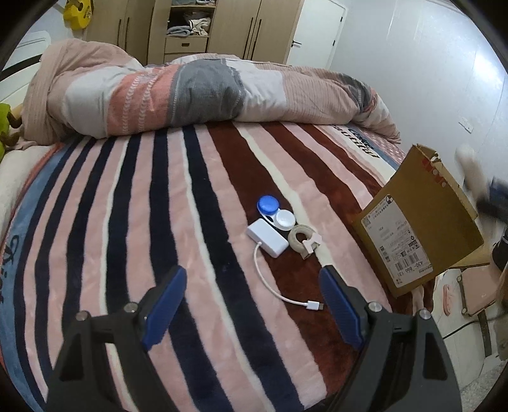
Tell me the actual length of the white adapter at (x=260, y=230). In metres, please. Roughly 0.054 metres
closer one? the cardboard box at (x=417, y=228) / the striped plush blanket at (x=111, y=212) The cardboard box
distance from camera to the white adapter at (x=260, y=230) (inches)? Roughly 9.9 inches
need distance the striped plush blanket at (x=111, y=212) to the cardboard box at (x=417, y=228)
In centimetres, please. Roughly 43.2 centimetres
